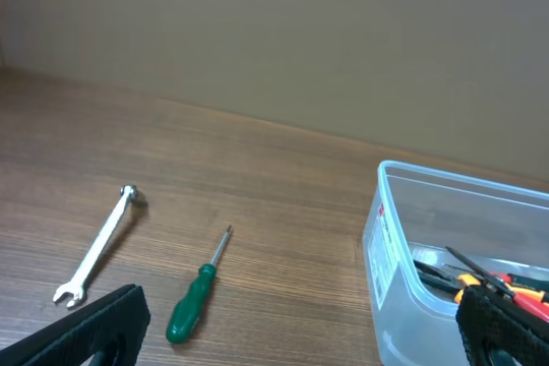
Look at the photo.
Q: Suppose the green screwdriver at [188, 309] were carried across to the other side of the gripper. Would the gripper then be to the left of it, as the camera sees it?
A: yes
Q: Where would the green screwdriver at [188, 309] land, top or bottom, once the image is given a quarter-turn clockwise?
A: top
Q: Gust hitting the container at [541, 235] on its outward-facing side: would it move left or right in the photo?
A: left
